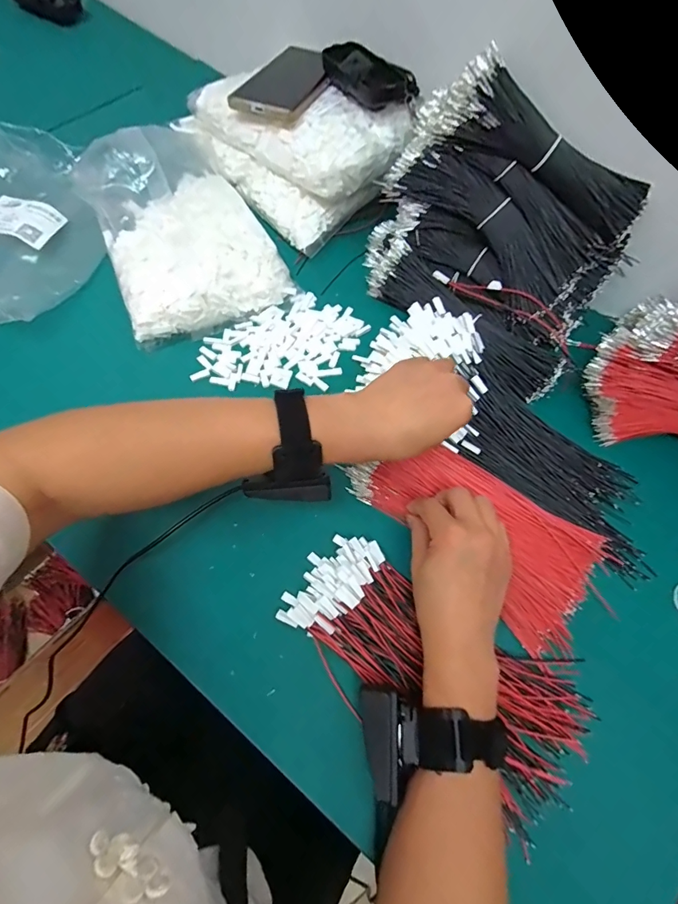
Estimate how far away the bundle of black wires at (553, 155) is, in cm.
42.8
